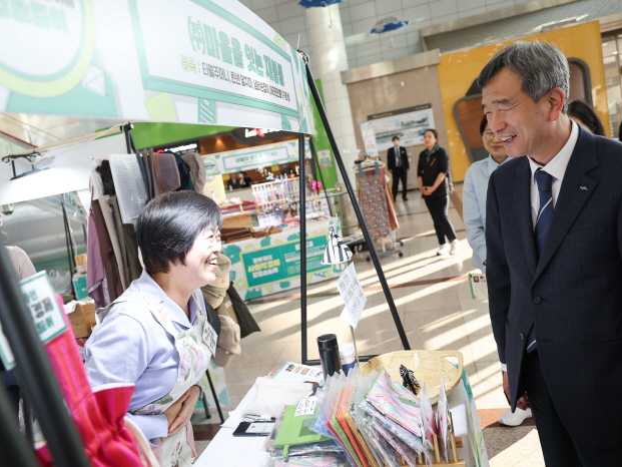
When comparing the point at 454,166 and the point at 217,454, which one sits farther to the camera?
the point at 454,166

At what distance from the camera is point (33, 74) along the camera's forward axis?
0.68m

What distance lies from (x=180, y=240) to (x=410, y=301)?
13.0ft

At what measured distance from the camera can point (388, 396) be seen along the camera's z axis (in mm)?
1276

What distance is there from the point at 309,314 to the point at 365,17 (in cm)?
1159

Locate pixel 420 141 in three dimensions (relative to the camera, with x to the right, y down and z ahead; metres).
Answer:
(3.22, -2.70, 13.75)

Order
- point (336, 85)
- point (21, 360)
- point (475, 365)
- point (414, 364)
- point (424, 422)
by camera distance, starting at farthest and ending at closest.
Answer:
point (336, 85) → point (475, 365) → point (414, 364) → point (424, 422) → point (21, 360)

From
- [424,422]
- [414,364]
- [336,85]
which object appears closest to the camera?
[424,422]

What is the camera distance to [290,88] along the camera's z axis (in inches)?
84.3

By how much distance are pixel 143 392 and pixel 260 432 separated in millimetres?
438

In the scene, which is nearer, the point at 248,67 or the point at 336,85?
the point at 248,67

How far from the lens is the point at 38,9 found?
692mm

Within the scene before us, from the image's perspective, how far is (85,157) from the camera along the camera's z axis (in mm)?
4499

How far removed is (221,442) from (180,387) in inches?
10.5

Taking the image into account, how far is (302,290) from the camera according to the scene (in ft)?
8.08

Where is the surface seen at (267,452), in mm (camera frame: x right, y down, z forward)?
(-134, 685, 1467)

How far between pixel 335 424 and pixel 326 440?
0.37 feet

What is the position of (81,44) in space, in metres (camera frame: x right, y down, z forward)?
(-0.38, -0.31, 0.78)

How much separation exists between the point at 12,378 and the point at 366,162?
18.4 ft

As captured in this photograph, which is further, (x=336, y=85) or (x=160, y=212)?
(x=336, y=85)

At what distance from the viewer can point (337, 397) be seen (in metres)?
1.30

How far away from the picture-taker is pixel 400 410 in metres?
1.24

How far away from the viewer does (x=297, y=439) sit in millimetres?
1281
